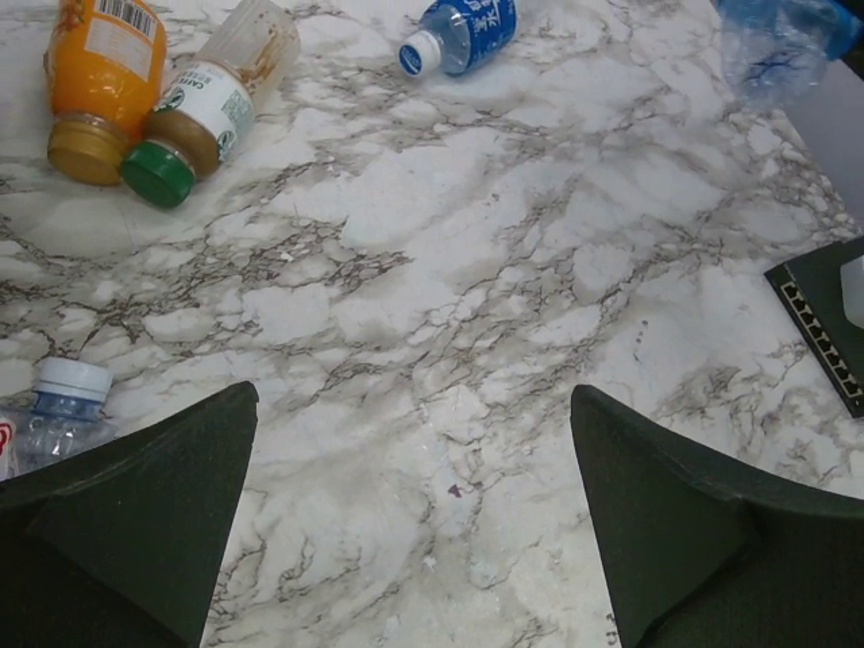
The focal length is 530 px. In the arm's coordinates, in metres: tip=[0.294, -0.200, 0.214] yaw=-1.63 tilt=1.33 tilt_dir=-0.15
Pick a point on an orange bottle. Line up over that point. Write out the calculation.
Orange bottle: pixel (105, 50)
Where the gripper would land: (320, 494)
Gap right in the image: about -0.160 m
Gap up in the image: about 0.243 m
Image right, in the arm's axes = (cos(yaw), sin(yaw)) = (cos(-1.63), sin(-1.63)) = (-0.059, -0.998)
Image up, in the arm's axes = (-sin(yaw), cos(yaw)) = (0.998, -0.059)
Move = gap right * image right + gap up * image up = -0.160 * (-0.059, -0.998) + 0.243 * (0.998, -0.059) = (0.252, 0.145) m
Target = tip + move = (0.294, -0.200) + (0.252, 0.145) = (0.546, -0.055) m
Length of the move = sqrt(0.252^2 + 0.145^2) = 0.291 m
Lined up before moving (within 0.02 m)? 0.291 >= 0.02, so no
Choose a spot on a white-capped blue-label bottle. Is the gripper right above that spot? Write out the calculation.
White-capped blue-label bottle: pixel (461, 34)
Where the gripper would land: (320, 494)
Gap right in the image: about 0.076 m
Gap up in the image: about 0.369 m
Image right, in the arm's axes = (cos(yaw), sin(yaw)) = (cos(-1.63), sin(-1.63)) = (-0.059, -0.998)
Image up, in the arm's axes = (-sin(yaw), cos(yaw)) = (0.998, -0.059)
Move = gap right * image right + gap up * image up = 0.076 * (-0.059, -0.998) + 0.369 * (0.998, -0.059) = (0.364, -0.098) m
Target = tip + move = (0.294, -0.200) + (0.364, -0.098) = (0.658, -0.298) m
Length of the move = sqrt(0.364^2 + (-0.098)^2) = 0.377 m
Lined up (within 0.02 m)? 0.377 >= 0.02, so no
